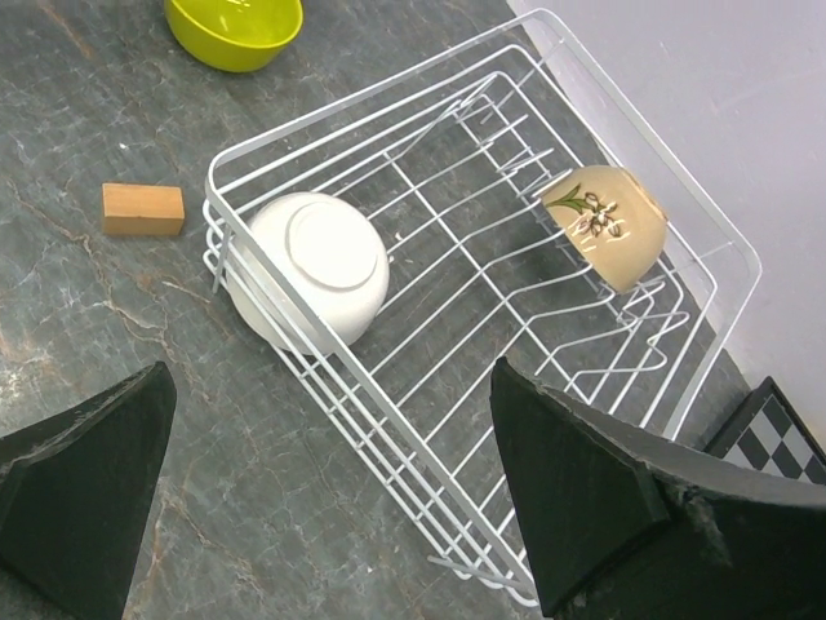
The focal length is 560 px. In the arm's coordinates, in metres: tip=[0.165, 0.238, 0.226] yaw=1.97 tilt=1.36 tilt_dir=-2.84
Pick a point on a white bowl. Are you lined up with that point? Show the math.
White bowl: at (318, 238)
Where the gripper would land, going straight down: (181, 486)
Offset right in the image: about 0.051 m
Offset up in the image: about 0.139 m
Image right, in the arm's axes = (cos(yaw), sin(yaw)) = (cos(1.97), sin(1.97)) = (-0.389, 0.921)
Image up, in the arm's axes = (-sin(yaw), cos(yaw)) = (-0.921, -0.389)
Move = offset right * image right + offset up * image up = 0.051 * (-0.389, 0.921) + 0.139 * (-0.921, -0.389) = (-0.148, -0.007) m
New position = tip + move = (0.165, 0.238) + (-0.148, -0.007) = (0.017, 0.231) m
Distance to move = sqrt((-0.148)^2 + (-0.007)^2) = 0.148 m
Lined up (within 0.02 m)? 0.148 >= 0.02, so no
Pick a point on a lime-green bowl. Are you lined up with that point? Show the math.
Lime-green bowl: at (238, 48)
Where the gripper would land, going straight down: (181, 486)
Offset right in the image: about -0.005 m (measured parallel to the ground, though from here the point appears right of the landing spot)
Offset up in the image: about 0.309 m
Image right, in the arm's axes = (cos(yaw), sin(yaw)) = (cos(1.97), sin(1.97)) = (-0.389, 0.921)
Image up, in the arm's axes = (-sin(yaw), cos(yaw)) = (-0.921, -0.389)
Move = offset right * image right + offset up * image up = -0.005 * (-0.389, 0.921) + 0.309 * (-0.921, -0.389) = (-0.283, -0.125) m
New position = tip + move = (0.165, 0.238) + (-0.283, -0.125) = (-0.118, 0.113) m
Distance to move = sqrt((-0.283)^2 + (-0.125)^2) = 0.309 m
Lined up (within 0.02 m)? 0.309 >= 0.02, so no
